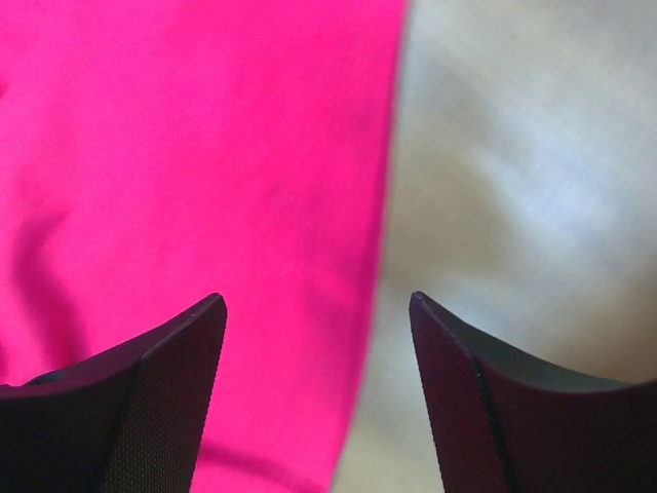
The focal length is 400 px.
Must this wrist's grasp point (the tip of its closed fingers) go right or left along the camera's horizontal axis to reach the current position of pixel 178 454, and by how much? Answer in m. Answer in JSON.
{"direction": "left", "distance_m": 0.033}

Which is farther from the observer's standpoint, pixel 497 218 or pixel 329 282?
pixel 329 282

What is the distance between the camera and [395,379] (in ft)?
0.678

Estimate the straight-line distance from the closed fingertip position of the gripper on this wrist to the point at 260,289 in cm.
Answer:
7.1

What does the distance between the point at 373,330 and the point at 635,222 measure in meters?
0.122

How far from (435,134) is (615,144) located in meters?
0.069

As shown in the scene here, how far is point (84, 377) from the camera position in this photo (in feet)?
0.249

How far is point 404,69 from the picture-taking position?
170 mm

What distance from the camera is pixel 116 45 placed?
200mm

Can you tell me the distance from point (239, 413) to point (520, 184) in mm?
196

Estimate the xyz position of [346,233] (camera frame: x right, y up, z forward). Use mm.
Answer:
(7, 7, 193)

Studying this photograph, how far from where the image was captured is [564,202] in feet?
0.544

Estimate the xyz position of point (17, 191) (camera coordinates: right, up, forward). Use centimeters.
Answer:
(-18.9, 3.4, 24.0)

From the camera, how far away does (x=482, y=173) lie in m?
0.172

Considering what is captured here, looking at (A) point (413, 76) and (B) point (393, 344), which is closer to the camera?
(A) point (413, 76)

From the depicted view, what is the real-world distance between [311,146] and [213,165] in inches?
2.09

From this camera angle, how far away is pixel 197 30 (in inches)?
7.35

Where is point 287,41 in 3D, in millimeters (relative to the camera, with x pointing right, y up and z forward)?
(-19, 91, 176)

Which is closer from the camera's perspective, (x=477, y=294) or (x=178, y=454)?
(x=178, y=454)

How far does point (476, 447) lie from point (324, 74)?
15.4 centimetres

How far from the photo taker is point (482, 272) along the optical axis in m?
0.182

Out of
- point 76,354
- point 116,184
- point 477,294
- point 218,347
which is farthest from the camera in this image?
point 76,354

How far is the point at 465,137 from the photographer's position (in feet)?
0.558

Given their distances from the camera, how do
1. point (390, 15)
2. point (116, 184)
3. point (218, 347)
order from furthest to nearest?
point (116, 184) → point (390, 15) → point (218, 347)

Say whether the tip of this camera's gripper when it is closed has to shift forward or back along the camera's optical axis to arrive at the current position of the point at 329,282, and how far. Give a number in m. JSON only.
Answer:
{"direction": "forward", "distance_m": 0.052}

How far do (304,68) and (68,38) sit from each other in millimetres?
131

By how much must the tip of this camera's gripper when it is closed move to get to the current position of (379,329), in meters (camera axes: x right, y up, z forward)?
(0.030, -0.021, 0.053)
